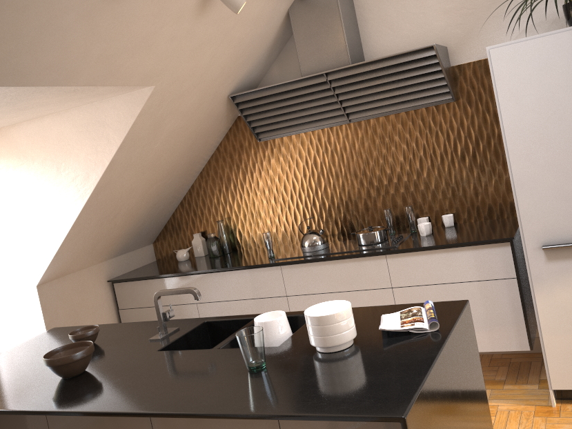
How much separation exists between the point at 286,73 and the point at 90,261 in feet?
6.75

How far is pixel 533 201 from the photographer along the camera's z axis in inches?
127

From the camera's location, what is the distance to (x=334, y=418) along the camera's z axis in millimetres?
1788

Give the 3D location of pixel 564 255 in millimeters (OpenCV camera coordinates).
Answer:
(1472, 217, 3204)

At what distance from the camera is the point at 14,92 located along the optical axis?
2.86 meters

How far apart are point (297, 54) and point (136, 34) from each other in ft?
5.46

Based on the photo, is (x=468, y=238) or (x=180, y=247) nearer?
(x=468, y=238)

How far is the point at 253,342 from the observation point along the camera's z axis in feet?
7.35

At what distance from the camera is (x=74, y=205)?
4.04 m

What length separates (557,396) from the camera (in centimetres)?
344

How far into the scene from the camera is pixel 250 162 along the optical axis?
4.85 m

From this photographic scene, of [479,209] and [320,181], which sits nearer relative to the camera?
[479,209]

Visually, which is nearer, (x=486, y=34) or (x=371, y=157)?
(x=486, y=34)

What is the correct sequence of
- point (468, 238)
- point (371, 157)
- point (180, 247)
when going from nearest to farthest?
point (468, 238) < point (371, 157) < point (180, 247)

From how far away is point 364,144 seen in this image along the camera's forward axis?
440 centimetres

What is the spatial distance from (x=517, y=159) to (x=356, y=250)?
1.23 metres

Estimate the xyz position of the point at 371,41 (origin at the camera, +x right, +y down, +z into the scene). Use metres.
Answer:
(0.60, -1.22, 4.22)

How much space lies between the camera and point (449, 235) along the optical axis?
12.7ft

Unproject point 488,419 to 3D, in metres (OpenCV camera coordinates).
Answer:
(0.83, 0.84, 2.56)

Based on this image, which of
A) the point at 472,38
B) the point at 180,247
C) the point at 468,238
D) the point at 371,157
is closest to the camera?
the point at 468,238

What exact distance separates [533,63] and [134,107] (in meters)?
2.28

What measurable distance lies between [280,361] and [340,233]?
2373 mm

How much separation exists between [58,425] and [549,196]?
2635 millimetres
